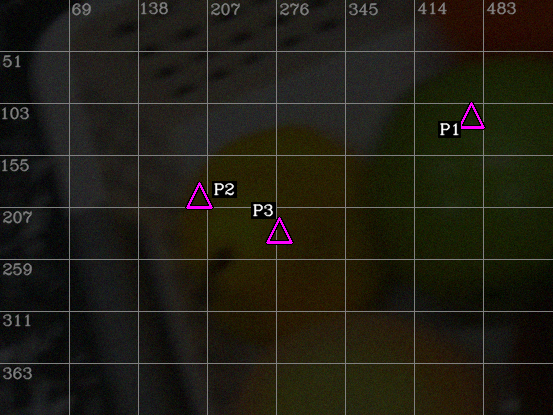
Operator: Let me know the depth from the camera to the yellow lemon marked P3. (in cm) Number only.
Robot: 24.7
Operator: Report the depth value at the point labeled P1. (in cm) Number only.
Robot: 24.5
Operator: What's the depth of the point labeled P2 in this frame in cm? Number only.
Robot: 28.0
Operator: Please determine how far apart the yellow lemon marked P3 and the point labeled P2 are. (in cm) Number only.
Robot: 4.3
